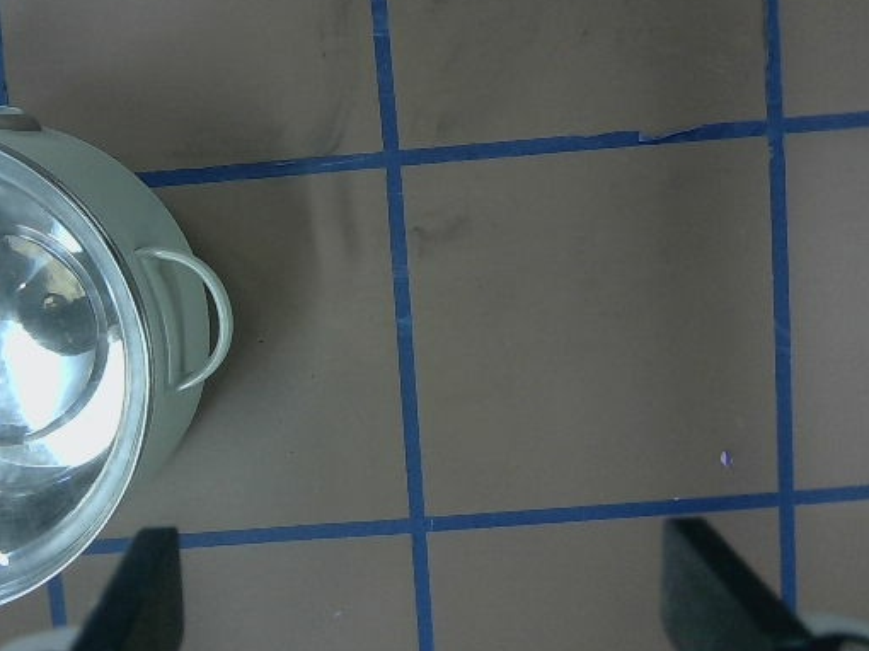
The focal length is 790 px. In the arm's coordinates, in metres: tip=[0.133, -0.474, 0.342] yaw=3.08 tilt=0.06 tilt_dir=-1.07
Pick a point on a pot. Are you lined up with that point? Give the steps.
Pot: at (9, 357)
Spot straight below the gripper: (396, 317)
Gap right in the picture ≈ -0.229 m
Gap up in the picture ≈ -0.014 m
Picture right, in the arm's axes = (cos(yaw), sin(yaw)) = (cos(3.08), sin(3.08)) = (-0.998, 0.062)
Picture up, in the arm's axes = (-sin(yaw), cos(yaw)) = (-0.062, -0.998)
Move = gap right * picture right + gap up * picture up = -0.229 * (-0.998, 0.062) + (-0.014) * (-0.062, -0.998) = (0.229, 0.000) m
New position = tip + move = (0.133, -0.474) + (0.229, 0.000) = (0.362, -0.474) m
Distance to move = sqrt(0.229^2 + 0.000^2) = 0.229 m
Lined up (within 0.02 m)? 0.229 >= 0.02, so no
